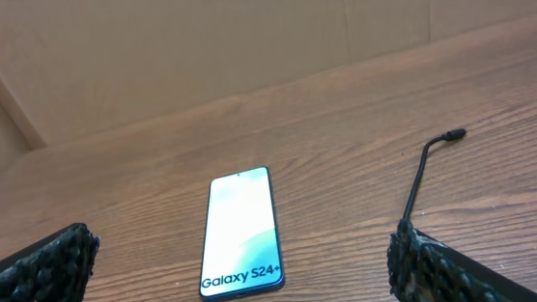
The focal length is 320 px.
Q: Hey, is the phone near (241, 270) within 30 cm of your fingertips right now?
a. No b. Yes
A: b. Yes
